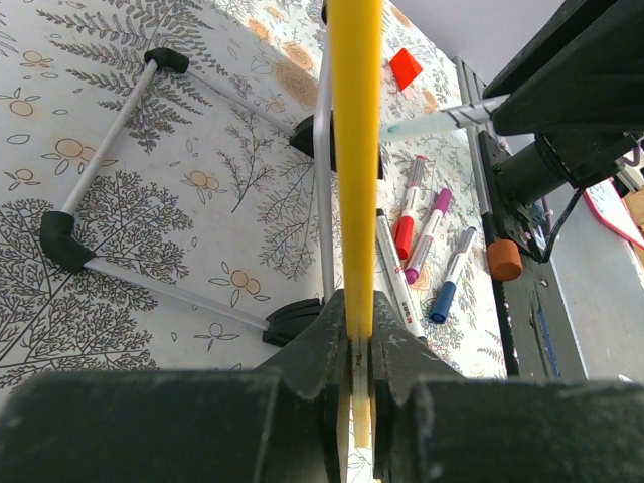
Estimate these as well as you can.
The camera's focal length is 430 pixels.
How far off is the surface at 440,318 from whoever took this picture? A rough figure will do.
Approx. 31 centimetres
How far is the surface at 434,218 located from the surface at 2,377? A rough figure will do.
Approx. 30 centimetres
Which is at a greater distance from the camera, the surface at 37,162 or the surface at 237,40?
The surface at 237,40
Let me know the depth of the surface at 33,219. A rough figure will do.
Approx. 18 centimetres
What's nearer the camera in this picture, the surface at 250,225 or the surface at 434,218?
The surface at 250,225
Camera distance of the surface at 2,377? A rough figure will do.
Approx. 15 centimetres
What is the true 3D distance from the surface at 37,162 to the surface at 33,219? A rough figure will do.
Approx. 3 centimetres
